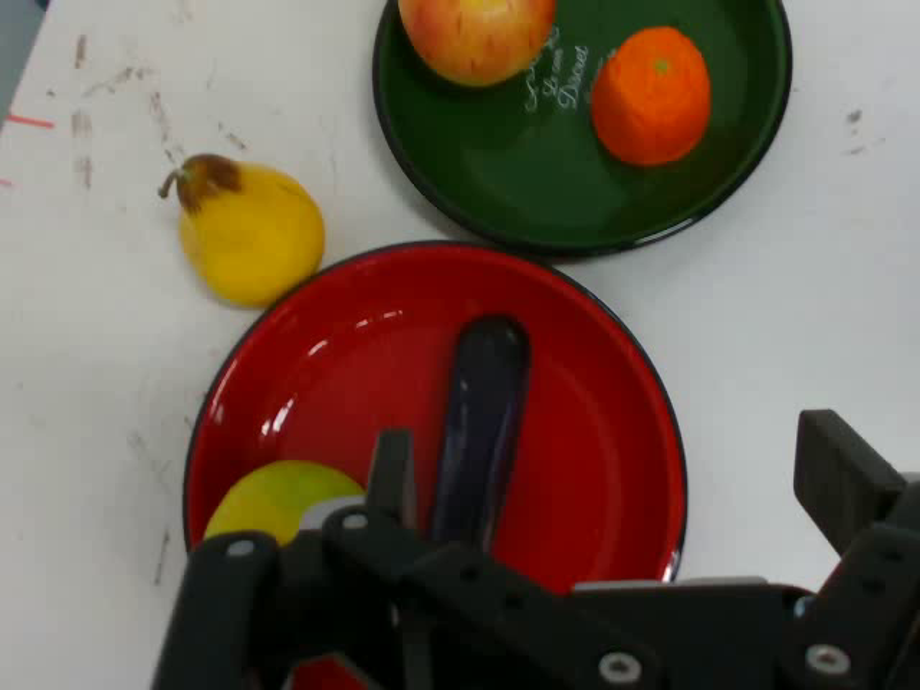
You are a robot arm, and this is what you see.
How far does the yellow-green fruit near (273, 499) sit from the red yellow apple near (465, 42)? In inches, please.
9.6 in.
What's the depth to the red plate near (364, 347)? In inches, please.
18.4 in.
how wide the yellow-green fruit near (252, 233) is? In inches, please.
2.6 in.
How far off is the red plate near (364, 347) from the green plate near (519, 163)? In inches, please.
5.3 in.
